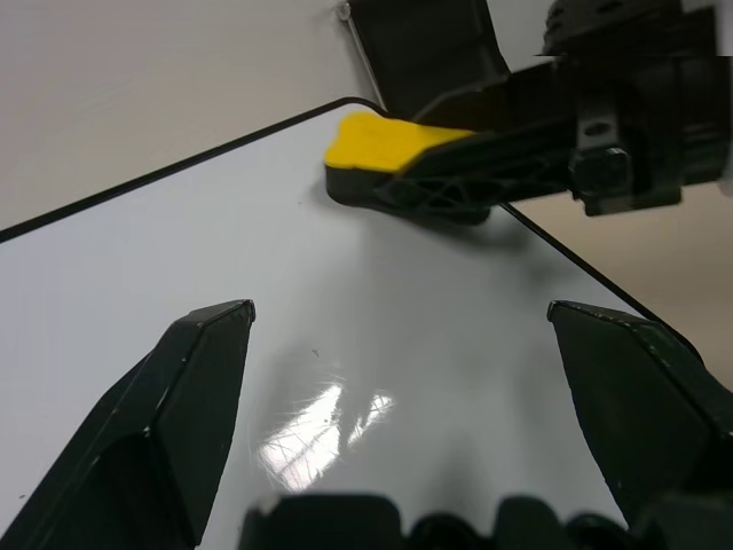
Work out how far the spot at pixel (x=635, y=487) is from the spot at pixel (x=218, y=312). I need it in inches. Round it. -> 3
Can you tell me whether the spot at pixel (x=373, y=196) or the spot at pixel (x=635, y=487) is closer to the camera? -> spot at pixel (x=635, y=487)
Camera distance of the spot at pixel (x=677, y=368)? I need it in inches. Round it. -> 3
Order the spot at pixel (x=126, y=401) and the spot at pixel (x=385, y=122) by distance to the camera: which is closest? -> spot at pixel (x=126, y=401)
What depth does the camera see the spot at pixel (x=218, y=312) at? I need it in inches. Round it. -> 3
